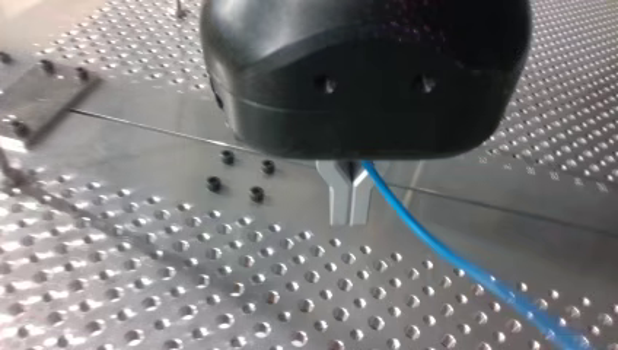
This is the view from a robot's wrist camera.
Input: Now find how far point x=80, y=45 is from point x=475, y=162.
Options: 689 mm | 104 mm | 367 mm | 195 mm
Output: 367 mm
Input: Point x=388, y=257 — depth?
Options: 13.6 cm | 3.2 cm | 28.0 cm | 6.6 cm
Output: 28.0 cm
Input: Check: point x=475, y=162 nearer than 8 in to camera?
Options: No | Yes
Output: No
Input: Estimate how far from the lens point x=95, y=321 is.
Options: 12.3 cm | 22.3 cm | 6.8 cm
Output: 22.3 cm
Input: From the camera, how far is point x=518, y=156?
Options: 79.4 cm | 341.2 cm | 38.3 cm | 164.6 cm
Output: 38.3 cm
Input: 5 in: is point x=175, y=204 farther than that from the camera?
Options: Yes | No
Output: Yes
